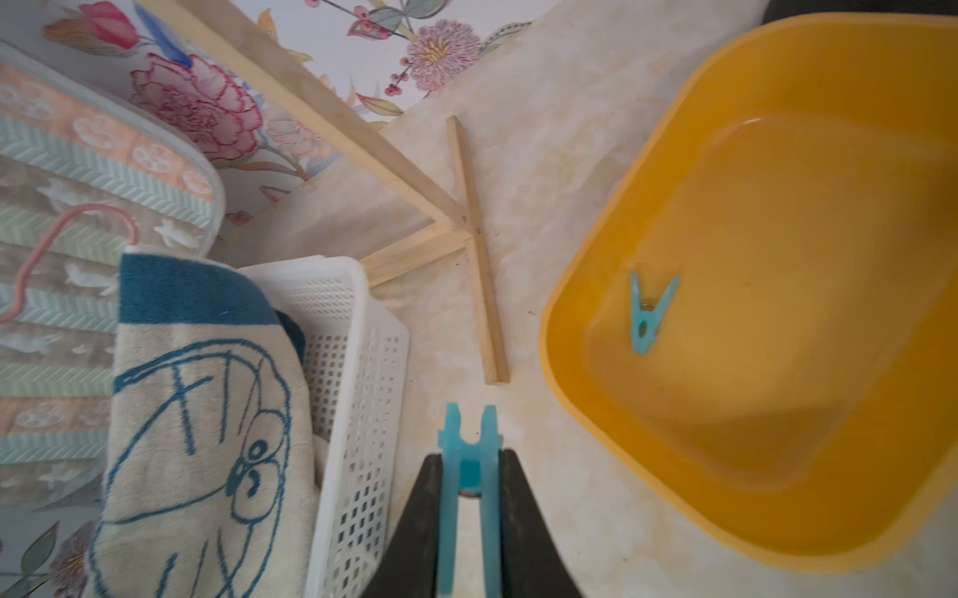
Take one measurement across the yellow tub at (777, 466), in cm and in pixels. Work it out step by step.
Real size ≈ 25.4 cm
Edges: (749, 32), (749, 555)
Size in pixels = 555 − 32 = 523 px
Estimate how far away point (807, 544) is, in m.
0.14
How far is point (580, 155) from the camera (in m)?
0.30
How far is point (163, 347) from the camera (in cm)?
24.6
